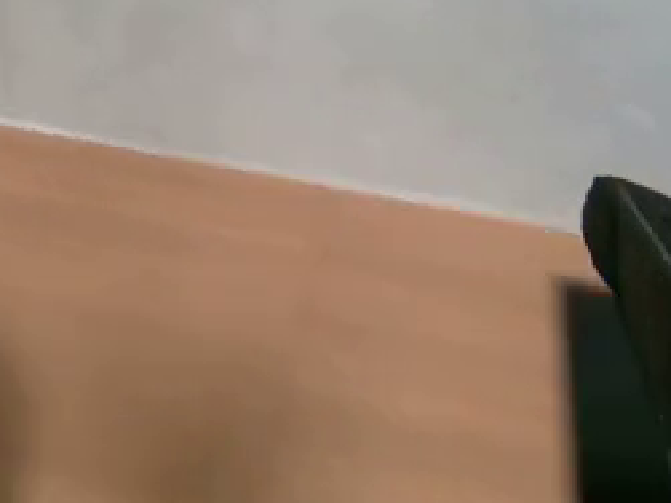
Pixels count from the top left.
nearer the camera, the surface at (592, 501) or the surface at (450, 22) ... The surface at (592, 501)
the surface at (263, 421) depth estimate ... 55.1 cm
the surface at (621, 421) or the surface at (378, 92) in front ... The surface at (621, 421)
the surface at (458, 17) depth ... 64.4 cm
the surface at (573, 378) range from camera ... 61.5 cm
